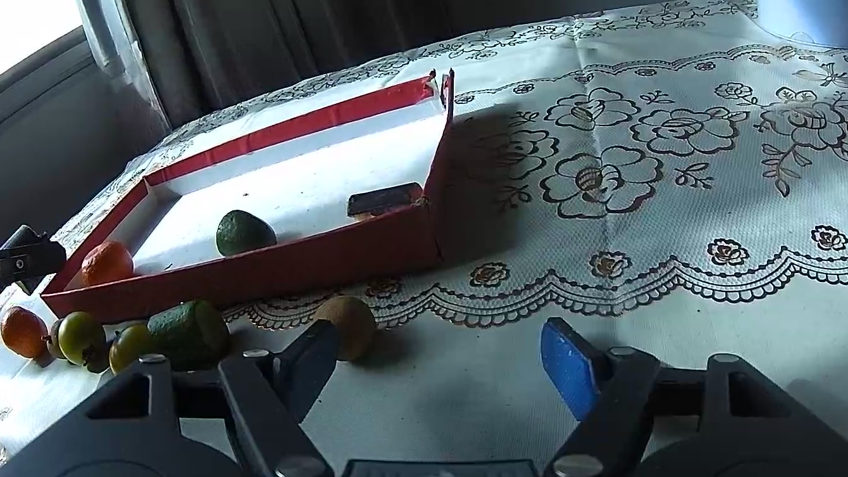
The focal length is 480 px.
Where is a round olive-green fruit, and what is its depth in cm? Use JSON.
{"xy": [350, 315], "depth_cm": 18.2}
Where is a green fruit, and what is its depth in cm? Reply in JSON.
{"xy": [242, 232], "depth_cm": 26.1}
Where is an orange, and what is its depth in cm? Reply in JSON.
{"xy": [108, 263], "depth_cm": 28.1}
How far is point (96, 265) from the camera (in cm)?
27.6
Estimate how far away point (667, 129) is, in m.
0.261
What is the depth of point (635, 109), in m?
0.299
